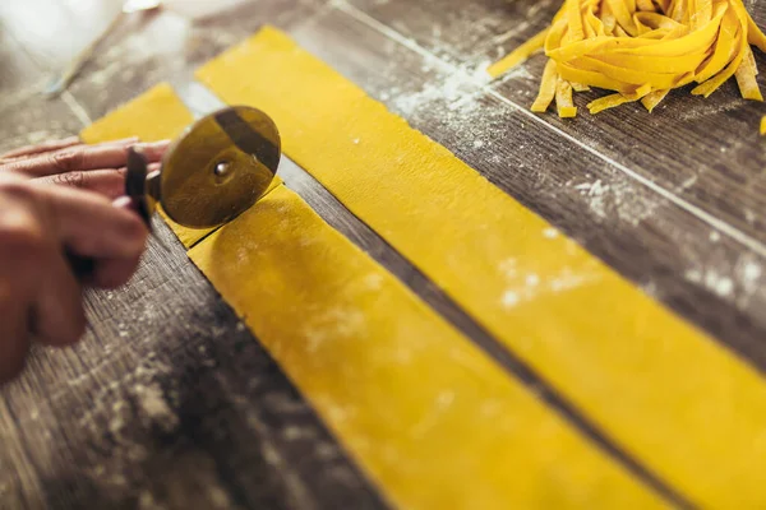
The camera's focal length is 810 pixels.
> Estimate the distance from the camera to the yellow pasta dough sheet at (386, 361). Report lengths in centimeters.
37.5 cm.
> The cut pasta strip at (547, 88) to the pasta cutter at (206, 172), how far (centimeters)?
20.8 cm.
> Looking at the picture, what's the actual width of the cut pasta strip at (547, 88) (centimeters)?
0.9 cm.
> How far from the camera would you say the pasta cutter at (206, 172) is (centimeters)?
39.7 cm.
